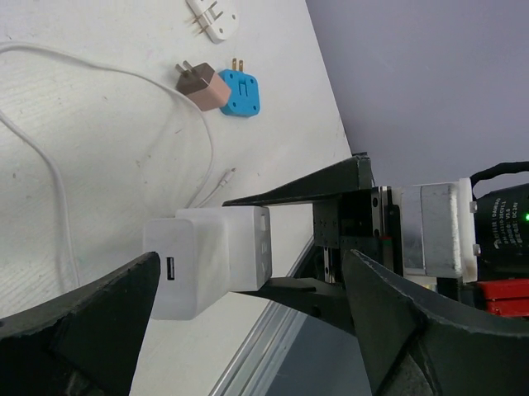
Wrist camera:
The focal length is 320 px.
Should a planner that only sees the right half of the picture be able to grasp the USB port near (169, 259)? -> no
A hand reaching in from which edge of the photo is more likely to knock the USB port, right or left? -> left
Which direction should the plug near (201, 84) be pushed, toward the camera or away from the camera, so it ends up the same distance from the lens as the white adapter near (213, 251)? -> toward the camera
